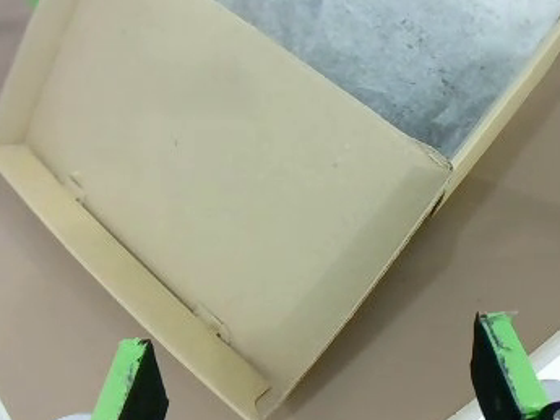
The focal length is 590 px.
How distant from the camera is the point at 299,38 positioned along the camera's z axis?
0.450 m

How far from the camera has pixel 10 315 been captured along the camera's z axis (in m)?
0.472

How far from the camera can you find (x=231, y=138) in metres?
0.409

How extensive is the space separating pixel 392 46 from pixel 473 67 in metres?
0.064

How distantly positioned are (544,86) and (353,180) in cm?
22.8

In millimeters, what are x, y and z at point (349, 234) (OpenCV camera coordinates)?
(45, 16, 379)

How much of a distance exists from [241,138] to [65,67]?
7.32 inches

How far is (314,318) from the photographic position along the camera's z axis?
40.8 cm

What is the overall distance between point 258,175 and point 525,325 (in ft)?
0.761

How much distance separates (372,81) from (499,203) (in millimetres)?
141

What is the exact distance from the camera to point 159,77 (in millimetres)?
429

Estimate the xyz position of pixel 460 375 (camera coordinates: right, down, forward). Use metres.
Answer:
(0.133, 0.126, 0.414)

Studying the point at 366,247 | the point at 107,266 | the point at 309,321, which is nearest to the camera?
the point at 366,247

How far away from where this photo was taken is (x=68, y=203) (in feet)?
1.580

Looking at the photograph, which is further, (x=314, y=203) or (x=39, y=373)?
(x=39, y=373)

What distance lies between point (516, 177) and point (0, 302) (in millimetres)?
455

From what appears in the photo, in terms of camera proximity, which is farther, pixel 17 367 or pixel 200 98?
pixel 17 367

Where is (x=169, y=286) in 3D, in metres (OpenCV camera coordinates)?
(-0.088, 0.061, 0.459)

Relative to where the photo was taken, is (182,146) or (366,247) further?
(182,146)

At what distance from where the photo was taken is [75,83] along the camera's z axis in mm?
470

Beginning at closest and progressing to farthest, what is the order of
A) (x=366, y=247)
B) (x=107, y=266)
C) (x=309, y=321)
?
(x=366, y=247) < (x=309, y=321) < (x=107, y=266)

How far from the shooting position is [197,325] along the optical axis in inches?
17.46

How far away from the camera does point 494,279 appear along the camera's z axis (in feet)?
1.415
